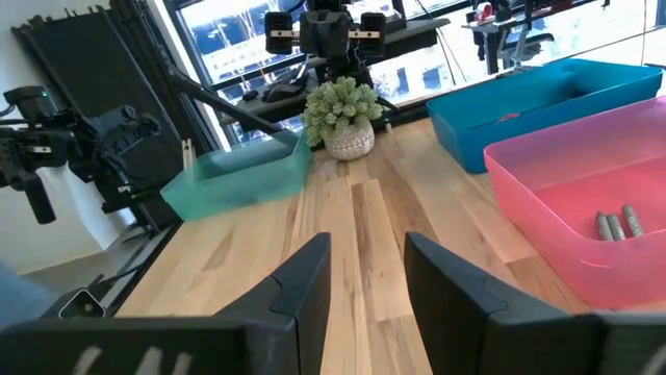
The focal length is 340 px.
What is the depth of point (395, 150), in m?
0.615
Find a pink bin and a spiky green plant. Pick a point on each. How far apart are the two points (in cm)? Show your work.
Pink bin: at (581, 168), depth: about 37.8 cm
Spiky green plant: at (343, 107), depth: about 57.3 cm
Offset in the image plane: about 28.8 cm
Depth offset = 57.3 - 37.8 = 19.5 cm
Total distance = sqrt(offset in the image plane^2 + depth offset^2) = sqrt(28.8^2 + 19.5^2) = 34.8 cm
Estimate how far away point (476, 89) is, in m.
0.576
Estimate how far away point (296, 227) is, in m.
0.474
